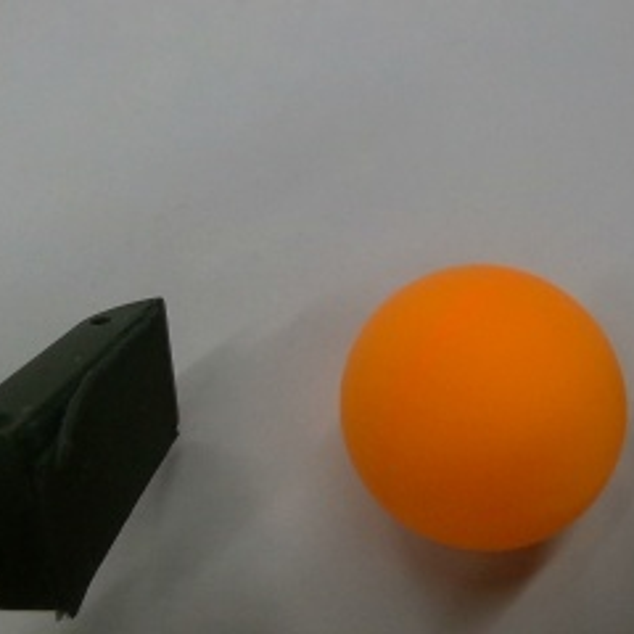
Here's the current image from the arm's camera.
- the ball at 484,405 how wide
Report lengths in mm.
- Somewhere near 40 mm.
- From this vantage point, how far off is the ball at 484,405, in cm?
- I'd say 7.2 cm.
